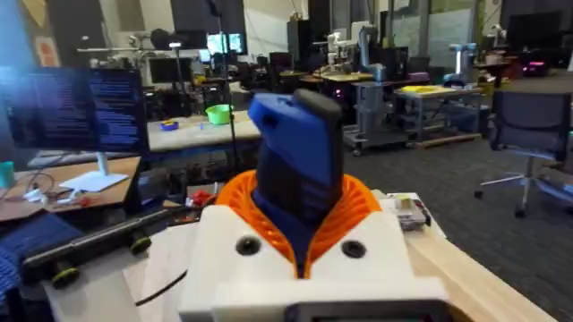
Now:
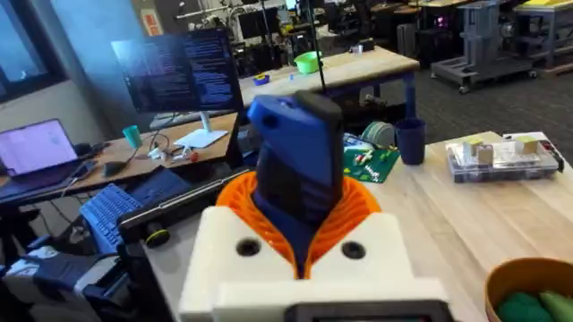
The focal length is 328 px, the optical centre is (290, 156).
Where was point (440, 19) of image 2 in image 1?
[337, 91]
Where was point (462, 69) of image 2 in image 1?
[355, 135]
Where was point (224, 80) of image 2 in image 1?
[131, 121]
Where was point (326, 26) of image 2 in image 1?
[238, 82]
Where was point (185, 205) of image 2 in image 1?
[100, 243]
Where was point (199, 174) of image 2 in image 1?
[90, 221]
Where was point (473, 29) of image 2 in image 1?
[364, 103]
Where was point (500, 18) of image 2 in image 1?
[384, 97]
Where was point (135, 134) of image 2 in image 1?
[9, 172]
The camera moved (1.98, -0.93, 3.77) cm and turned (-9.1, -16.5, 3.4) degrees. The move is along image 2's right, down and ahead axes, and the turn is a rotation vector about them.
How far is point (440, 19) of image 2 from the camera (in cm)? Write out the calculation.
In image 1: (337, 91)
Lens distortion: small
Corrected for the turn = (337, 91) rotated by (9.1, 16.5, -3.4) degrees = (439, 19)
Parallax in x = 439 - 440 = -1 px, too small to triangulate
Depth by eye ≈ 429.6 cm
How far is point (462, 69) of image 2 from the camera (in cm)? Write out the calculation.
In image 1: (355, 135)
Lens distortion: small
Corrected for the turn = (355, 135) rotated by (9.1, 16.5, -3.4) degrees = (462, 69)
Parallax in x = 462 - 462 = 0 px, too small to triangulate
Depth by eye ≈ 381.5 cm
